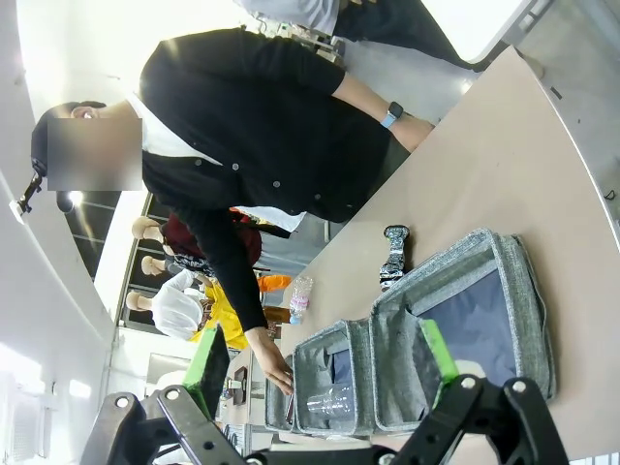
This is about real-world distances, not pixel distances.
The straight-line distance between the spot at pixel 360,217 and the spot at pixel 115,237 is 6.548 m.
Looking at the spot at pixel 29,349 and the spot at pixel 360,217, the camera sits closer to the spot at pixel 360,217.
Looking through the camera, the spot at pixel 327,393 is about 0.754 m away.
